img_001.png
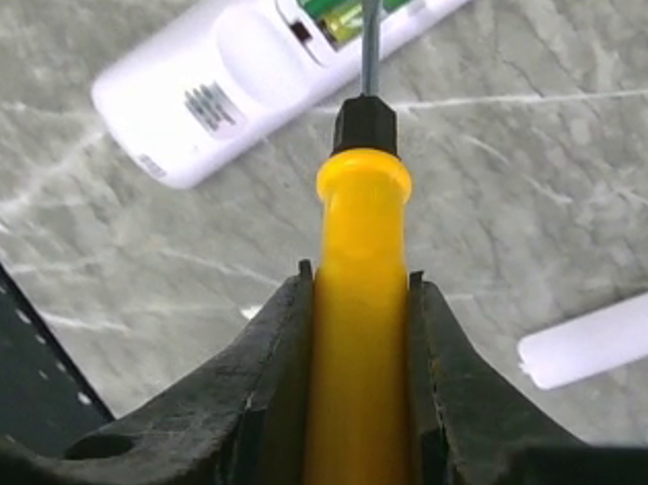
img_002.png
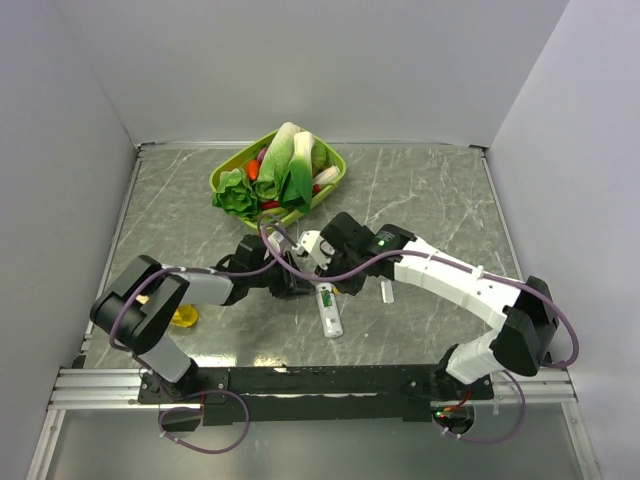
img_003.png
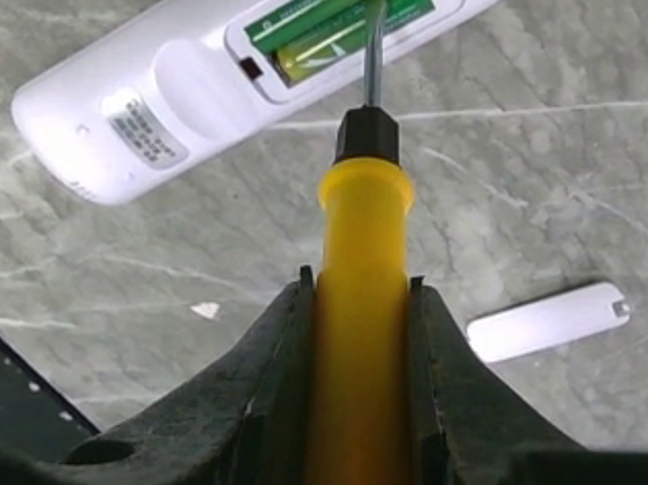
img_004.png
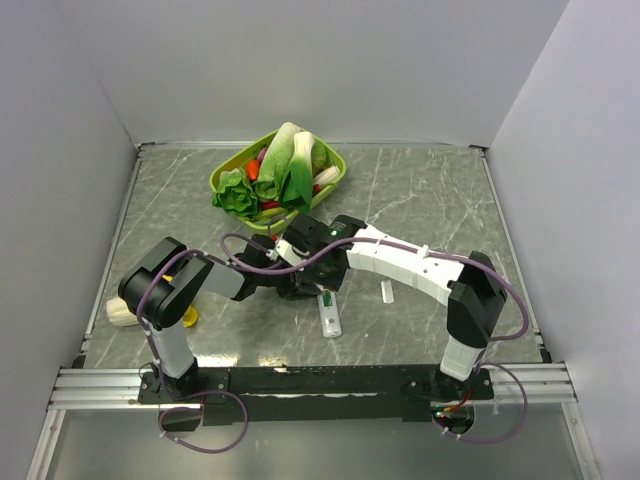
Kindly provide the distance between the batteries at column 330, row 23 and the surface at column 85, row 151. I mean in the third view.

7.7 cm

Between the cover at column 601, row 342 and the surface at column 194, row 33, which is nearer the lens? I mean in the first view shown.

the surface at column 194, row 33

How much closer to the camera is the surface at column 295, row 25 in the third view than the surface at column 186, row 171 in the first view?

5.2 cm

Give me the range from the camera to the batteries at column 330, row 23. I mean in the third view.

20.6 cm

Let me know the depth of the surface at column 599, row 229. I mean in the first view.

28.4 cm

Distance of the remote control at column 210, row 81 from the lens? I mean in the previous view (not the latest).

21.6 cm

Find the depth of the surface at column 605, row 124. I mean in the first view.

26.5 cm

